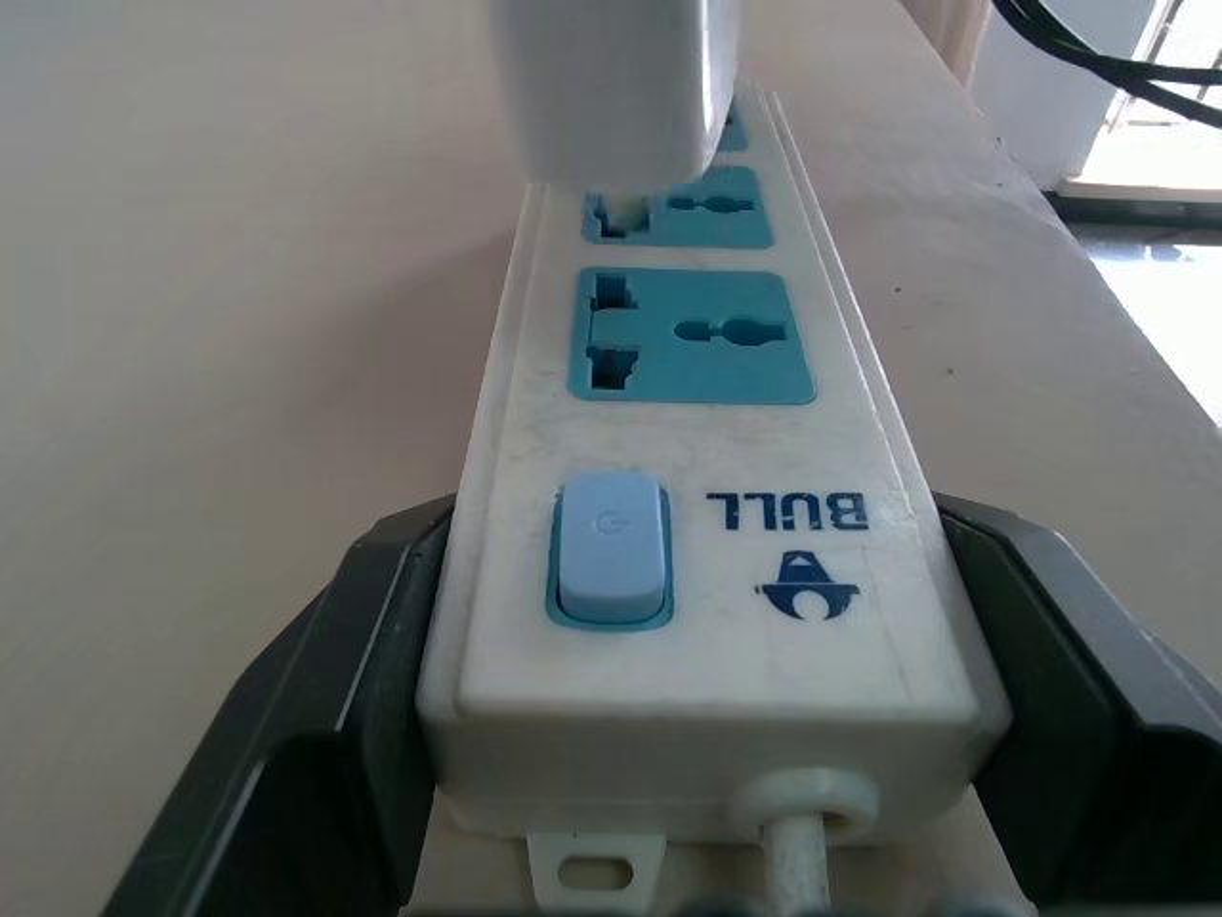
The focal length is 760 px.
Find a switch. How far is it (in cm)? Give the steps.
Position in the image: (613, 533)
Edge pixels: (558, 548), (665, 548)
Size in pixels = 665 - 558 = 107 px
Physical size ≈ 1.1 cm
Distance = focal length · physical size / size in pixels = 760 · 1.1 / 107 = 7.8 cm
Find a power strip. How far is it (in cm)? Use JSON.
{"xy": [812, 673], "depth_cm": 6.9}
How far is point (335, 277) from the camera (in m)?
0.18
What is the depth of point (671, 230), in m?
0.14
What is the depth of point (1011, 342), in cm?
16.6
